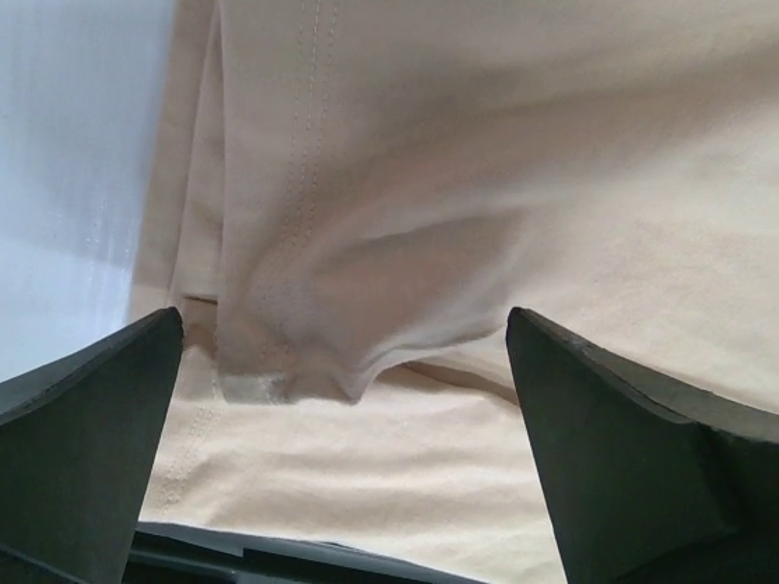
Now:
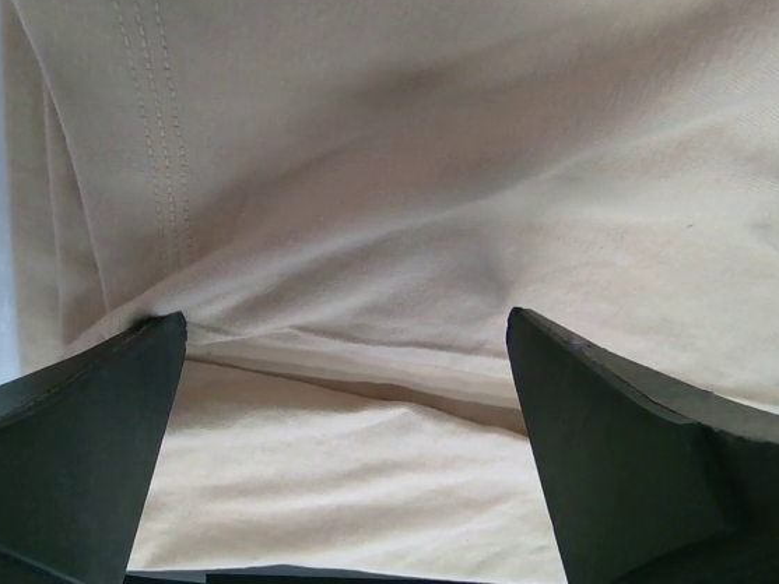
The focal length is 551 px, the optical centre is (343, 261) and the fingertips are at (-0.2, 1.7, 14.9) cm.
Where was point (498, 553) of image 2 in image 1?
[548, 563]
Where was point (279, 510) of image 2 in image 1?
[340, 486]
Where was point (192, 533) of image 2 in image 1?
[254, 497]
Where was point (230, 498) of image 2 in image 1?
[295, 467]
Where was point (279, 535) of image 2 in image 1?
[336, 512]
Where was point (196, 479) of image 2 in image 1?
[267, 445]
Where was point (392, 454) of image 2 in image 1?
[460, 443]
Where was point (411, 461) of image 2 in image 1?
[478, 453]
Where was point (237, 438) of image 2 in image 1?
[312, 407]
